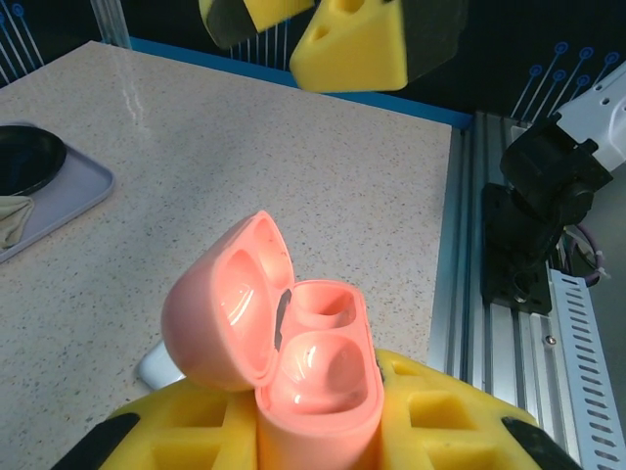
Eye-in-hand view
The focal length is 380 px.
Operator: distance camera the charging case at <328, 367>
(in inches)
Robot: Roughly 2.9 in.
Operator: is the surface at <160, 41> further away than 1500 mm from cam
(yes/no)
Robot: No.
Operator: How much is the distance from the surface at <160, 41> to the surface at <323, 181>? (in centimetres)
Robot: Roughly 52.7 cm.
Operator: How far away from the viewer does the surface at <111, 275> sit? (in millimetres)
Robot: Roughly 387 mm.
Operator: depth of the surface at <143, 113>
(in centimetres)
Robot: Roughly 58.5 cm.
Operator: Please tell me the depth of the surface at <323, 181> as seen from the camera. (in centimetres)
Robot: Roughly 51.2 cm.
